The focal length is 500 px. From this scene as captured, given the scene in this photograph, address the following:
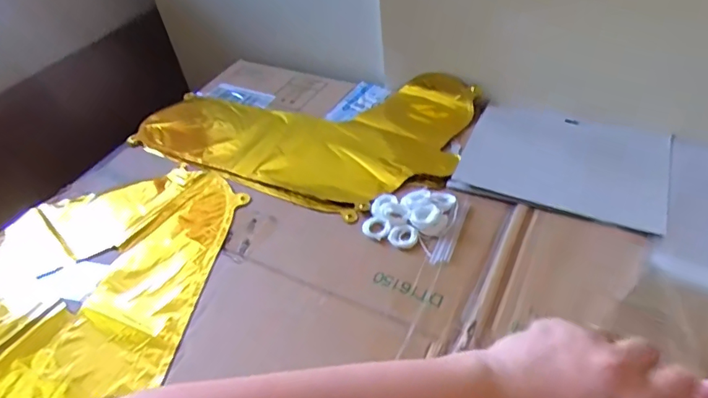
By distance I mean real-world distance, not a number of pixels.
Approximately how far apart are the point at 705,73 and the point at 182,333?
2.281 feet

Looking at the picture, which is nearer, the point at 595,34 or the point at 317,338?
the point at 317,338

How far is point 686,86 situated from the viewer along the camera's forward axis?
0.648 m

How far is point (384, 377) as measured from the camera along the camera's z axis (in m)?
0.258

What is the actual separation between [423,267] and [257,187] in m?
0.212

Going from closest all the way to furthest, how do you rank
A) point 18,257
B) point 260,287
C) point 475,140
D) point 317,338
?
point 317,338, point 260,287, point 18,257, point 475,140

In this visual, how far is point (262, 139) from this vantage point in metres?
0.615

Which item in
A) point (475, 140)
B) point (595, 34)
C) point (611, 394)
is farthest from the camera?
point (595, 34)

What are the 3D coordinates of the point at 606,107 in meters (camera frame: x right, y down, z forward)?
(0.344, -0.125, 0.674)

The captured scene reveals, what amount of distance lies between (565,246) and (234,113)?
436 mm

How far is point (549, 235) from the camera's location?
1.528 feet

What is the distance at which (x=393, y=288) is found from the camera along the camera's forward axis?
43.9cm

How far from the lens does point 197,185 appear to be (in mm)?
555

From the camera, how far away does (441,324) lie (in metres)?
0.405

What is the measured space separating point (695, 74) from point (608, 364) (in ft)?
1.788

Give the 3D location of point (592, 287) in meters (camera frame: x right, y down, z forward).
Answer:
(0.200, 0.074, 0.415)

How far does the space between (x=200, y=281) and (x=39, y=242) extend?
204 mm

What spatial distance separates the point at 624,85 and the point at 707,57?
0.325 feet

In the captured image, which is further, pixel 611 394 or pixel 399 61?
pixel 399 61

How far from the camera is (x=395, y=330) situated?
406mm

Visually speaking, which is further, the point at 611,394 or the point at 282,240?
the point at 282,240

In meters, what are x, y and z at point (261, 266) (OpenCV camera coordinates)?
(-0.088, 0.064, 0.470)

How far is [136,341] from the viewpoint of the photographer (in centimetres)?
41.6
